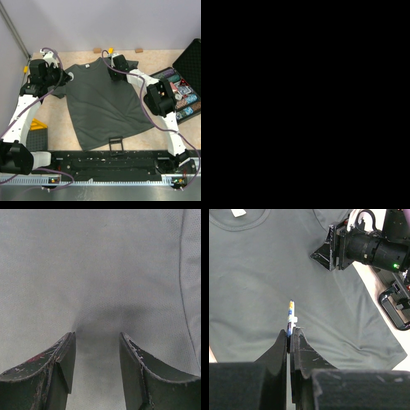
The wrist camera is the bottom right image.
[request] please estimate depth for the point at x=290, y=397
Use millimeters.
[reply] 89 millimeters
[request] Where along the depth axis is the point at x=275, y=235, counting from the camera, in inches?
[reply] 16.4 inches
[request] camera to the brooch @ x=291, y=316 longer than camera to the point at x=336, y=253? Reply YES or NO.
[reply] NO
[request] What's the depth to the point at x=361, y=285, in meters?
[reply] 0.519 meters
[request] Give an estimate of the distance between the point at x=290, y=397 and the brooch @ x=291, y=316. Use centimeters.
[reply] 6.0 centimeters
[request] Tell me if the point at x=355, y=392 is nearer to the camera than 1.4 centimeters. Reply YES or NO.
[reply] NO
